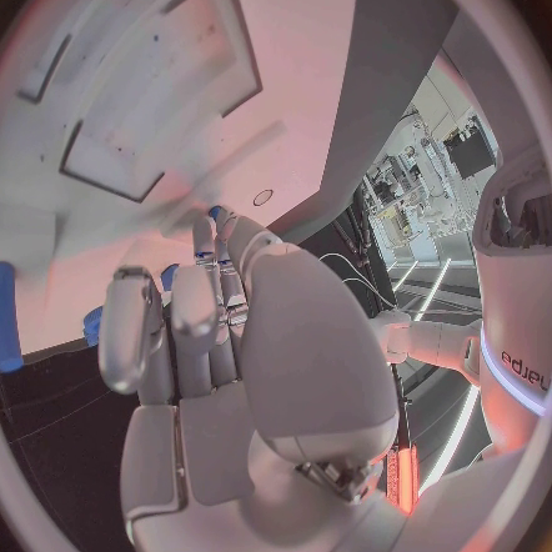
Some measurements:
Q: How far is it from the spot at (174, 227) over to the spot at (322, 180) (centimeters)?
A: roughly 20 cm
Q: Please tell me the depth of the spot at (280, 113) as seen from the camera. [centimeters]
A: roughly 9 cm
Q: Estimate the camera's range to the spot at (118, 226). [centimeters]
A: roughly 8 cm
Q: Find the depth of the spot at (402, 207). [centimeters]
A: roughly 271 cm
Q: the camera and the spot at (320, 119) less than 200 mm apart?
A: yes
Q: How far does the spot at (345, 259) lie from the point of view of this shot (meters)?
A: roughly 0.67 m
